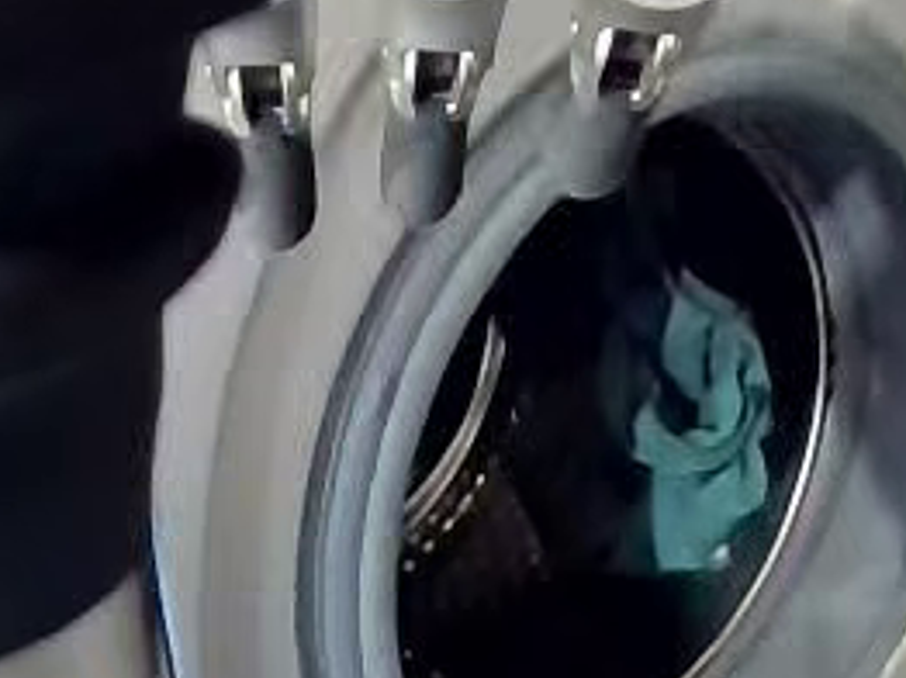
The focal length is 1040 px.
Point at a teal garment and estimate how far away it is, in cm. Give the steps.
Position in the image: (686, 382)
Opposite edges: (619, 439), (770, 401)
Apparent size = √((770 - 619)² + (439 - 401)²) = 156 px
Physical size ≈ 7.9 cm
Depth = focal length · physical size / apparent size = 1040 · 7.9 / 156 = 52.7 cm
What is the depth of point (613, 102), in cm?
17.2
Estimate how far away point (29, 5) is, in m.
0.05
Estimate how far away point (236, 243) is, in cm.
30.2
